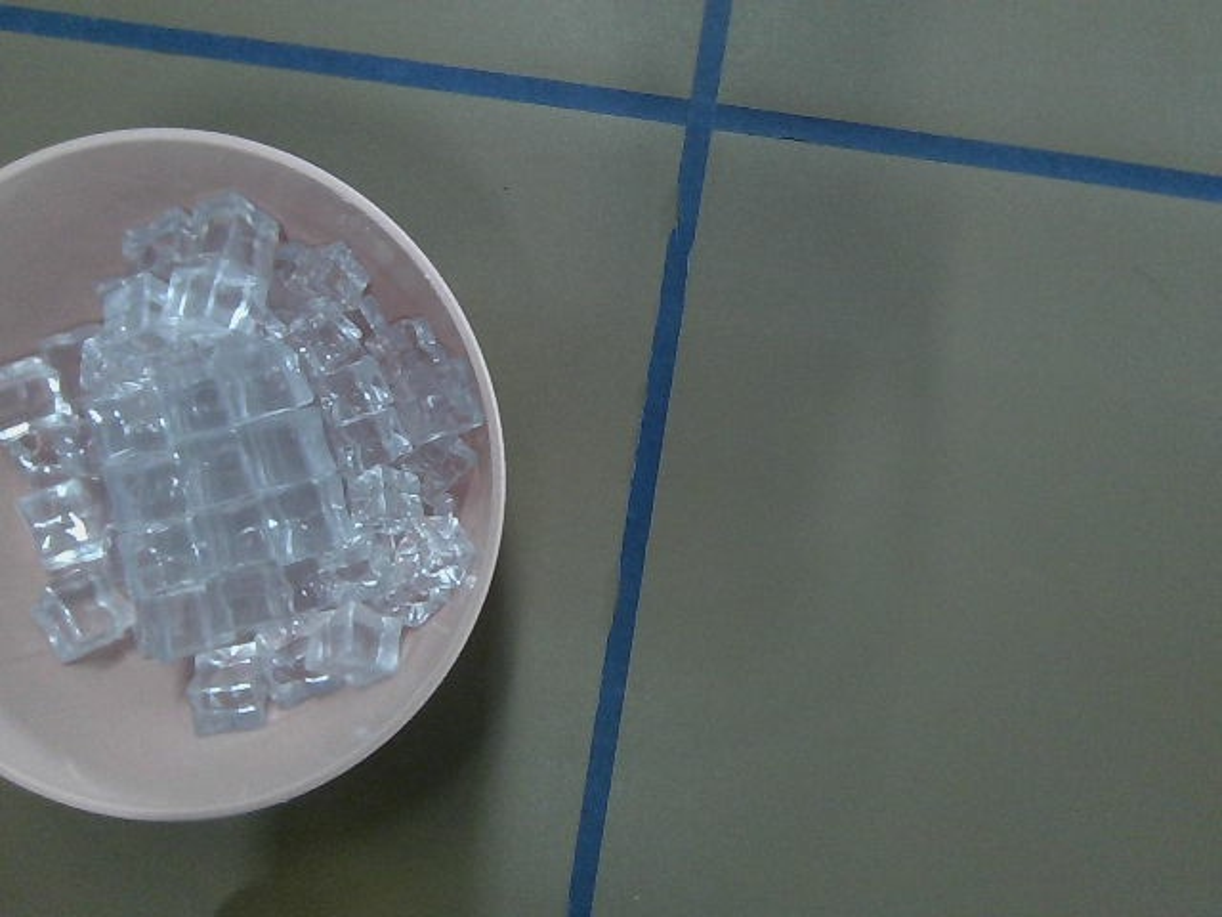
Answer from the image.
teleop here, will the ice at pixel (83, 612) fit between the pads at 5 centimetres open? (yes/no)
Yes.
